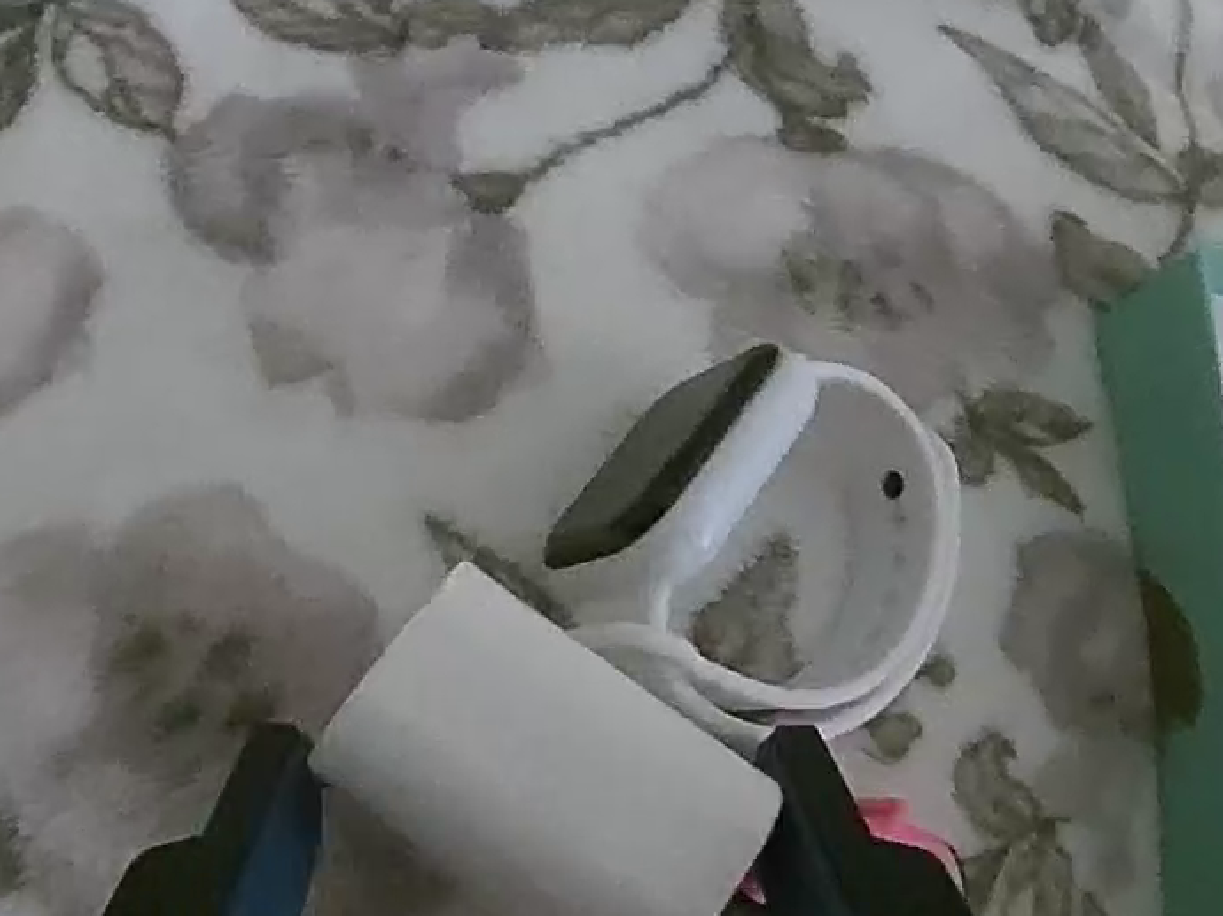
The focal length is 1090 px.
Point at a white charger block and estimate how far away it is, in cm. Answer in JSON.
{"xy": [506, 748], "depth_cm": 10.2}
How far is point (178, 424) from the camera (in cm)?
14.7
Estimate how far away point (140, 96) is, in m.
0.163
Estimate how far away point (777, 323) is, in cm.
17.1
